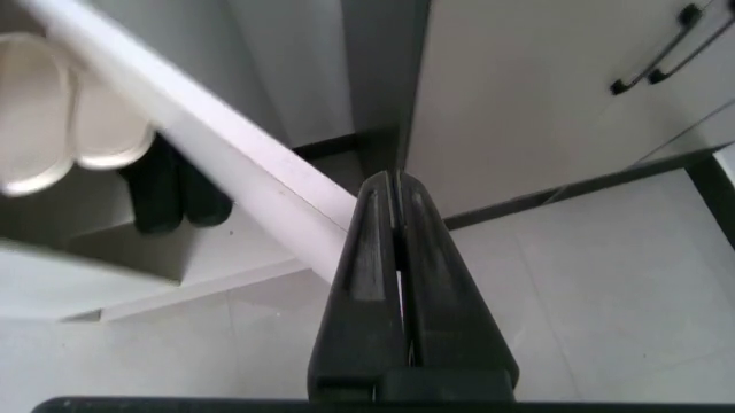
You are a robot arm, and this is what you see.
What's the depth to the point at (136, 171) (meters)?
Looks like 0.61 meters.
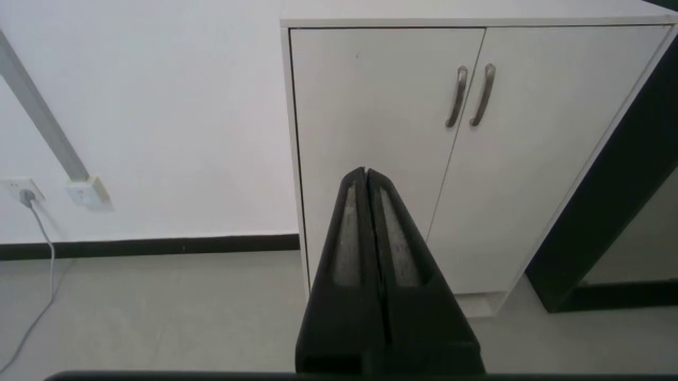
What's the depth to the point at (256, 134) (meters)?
Looks like 0.91 meters.
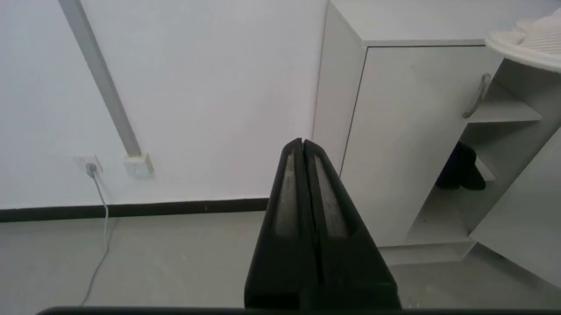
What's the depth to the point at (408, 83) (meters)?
Looks like 0.55 meters.
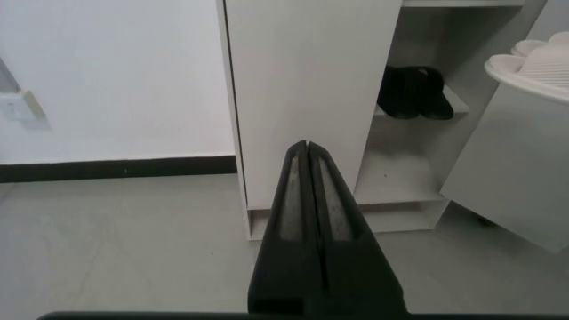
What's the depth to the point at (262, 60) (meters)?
Looks like 0.48 meters.
